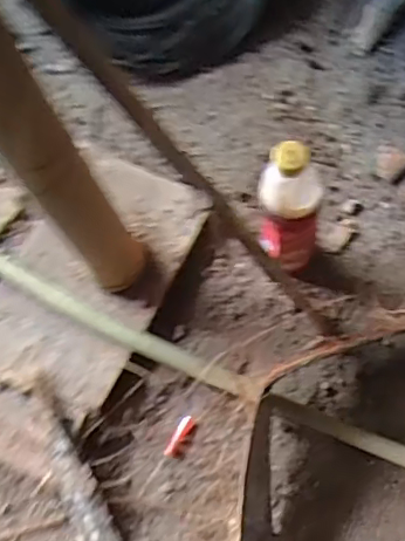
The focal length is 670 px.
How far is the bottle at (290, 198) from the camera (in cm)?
64.5
